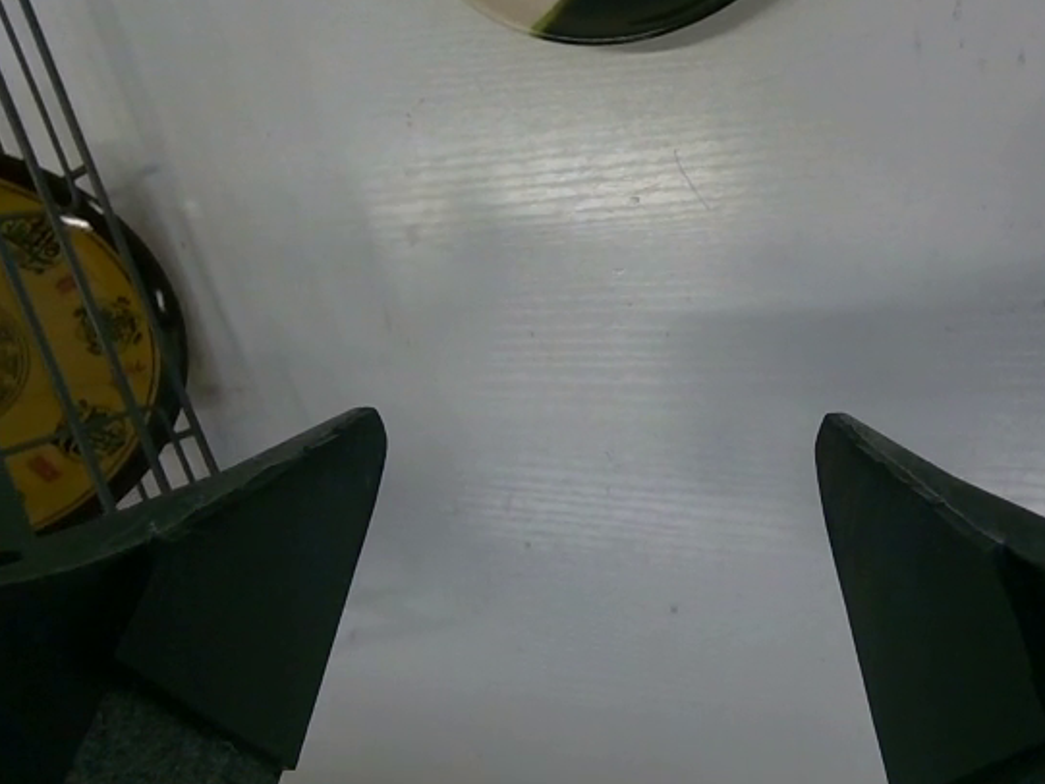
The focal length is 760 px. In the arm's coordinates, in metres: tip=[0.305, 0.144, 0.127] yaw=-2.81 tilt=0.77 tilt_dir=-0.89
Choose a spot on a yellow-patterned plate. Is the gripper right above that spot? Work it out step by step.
Yellow-patterned plate: pixel (49, 472)
Going straight down, the gripper lands at: (705, 351)
Error right in the picture ≈ -0.228 m
Error up in the picture ≈ -0.046 m
Picture right, in the arm's axes = (cos(yaw), sin(yaw)) = (cos(-2.81), sin(-2.81)) = (-0.946, -0.326)
Picture up, in the arm's axes = (-sin(yaw), cos(yaw)) = (0.326, -0.946)
Move = error right · picture right + error up · picture up = -0.228 · (-0.946, -0.326) + (-0.046) · (0.326, -0.946) = (0.201, 0.118) m
Goal = tip + move = (0.305, 0.144) + (0.201, 0.118) = (0.506, 0.262) m
Length of the move = √(0.201² + 0.118²) = 0.233 m
Lined up (within 0.02 m)? 0.233 ≥ 0.02, so no
